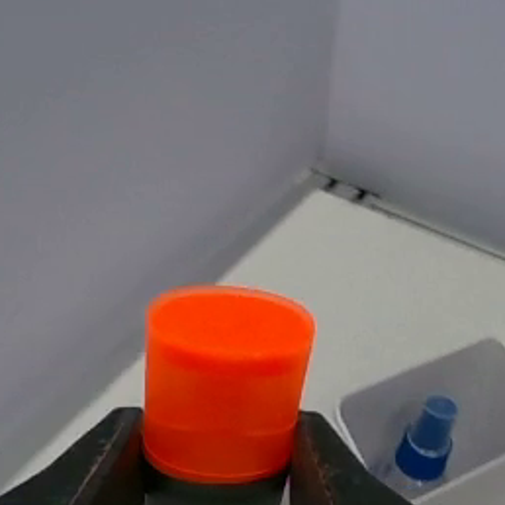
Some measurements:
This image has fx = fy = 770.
Is the orange cap seen at column 226, row 347's width under 6 cm?
Answer:
yes
